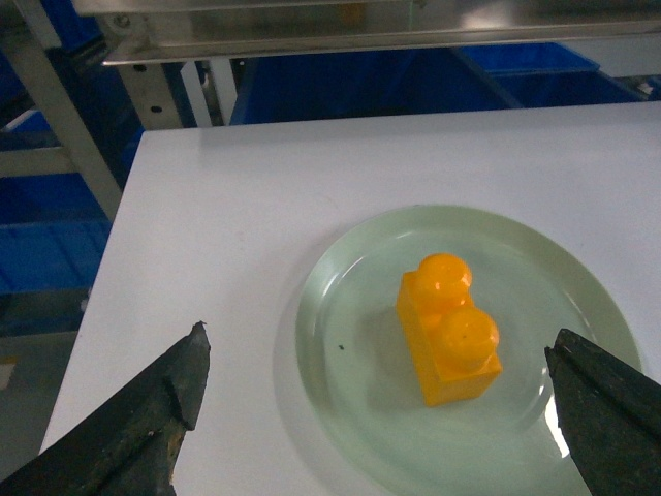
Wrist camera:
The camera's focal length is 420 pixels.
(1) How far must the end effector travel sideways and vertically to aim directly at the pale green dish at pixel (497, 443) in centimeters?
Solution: Right by 7.0 centimeters, then down by 11.5 centimeters.
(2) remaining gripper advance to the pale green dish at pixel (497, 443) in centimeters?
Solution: ~5.5 centimeters.
